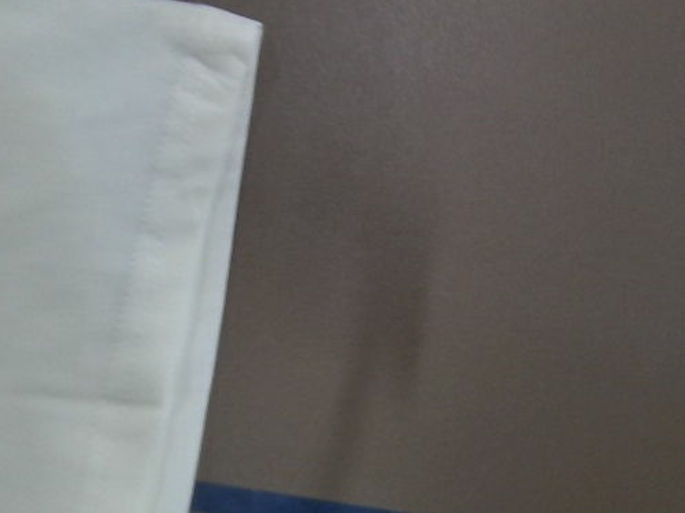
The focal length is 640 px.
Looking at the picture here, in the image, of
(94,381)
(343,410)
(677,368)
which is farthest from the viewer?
(677,368)

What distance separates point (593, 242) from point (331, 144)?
104 millimetres

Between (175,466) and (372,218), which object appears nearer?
(175,466)

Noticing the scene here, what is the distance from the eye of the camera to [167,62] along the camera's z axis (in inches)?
7.69

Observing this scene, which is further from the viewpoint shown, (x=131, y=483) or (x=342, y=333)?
(x=342, y=333)

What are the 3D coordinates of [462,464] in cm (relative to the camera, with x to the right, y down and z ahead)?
(4.2, 7.2, 22.0)

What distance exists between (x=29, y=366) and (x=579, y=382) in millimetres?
184

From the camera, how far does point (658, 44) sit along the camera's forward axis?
246 mm

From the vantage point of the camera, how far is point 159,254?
192 mm

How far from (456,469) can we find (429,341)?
0.150 feet

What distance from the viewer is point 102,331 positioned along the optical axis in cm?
18.6

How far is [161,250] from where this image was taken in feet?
0.630

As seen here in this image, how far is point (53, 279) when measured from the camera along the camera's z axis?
0.183 meters

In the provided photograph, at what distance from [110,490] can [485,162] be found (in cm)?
16.2

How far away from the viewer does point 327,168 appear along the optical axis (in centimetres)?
21.3

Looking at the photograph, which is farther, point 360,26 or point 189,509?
point 360,26

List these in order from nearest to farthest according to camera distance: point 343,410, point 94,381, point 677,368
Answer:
1. point 94,381
2. point 343,410
3. point 677,368

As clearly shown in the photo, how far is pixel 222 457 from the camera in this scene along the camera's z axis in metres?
0.197

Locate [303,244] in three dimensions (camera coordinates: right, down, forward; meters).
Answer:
(-0.013, -0.004, 0.208)

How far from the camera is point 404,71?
221 millimetres

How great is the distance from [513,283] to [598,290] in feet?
0.115

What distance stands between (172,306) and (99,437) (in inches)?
1.70

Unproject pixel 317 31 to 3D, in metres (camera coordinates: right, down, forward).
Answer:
(-0.008, -0.075, 0.214)
